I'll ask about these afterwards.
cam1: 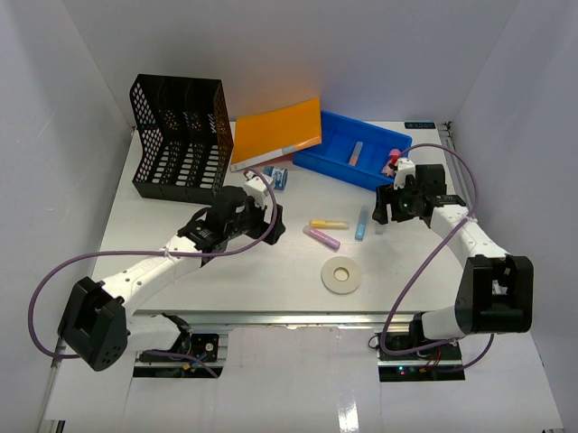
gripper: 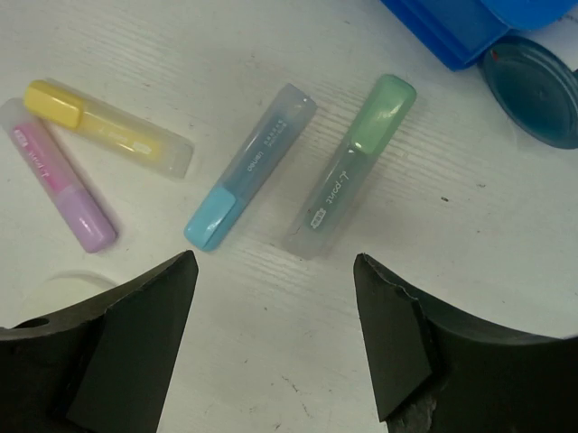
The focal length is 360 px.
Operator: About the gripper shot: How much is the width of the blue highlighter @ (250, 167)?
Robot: Something like 1.0 in.
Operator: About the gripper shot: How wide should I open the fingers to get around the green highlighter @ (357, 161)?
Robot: I'd say 0.9 in.
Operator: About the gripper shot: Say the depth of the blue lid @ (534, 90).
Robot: I'd say 6.3 in.
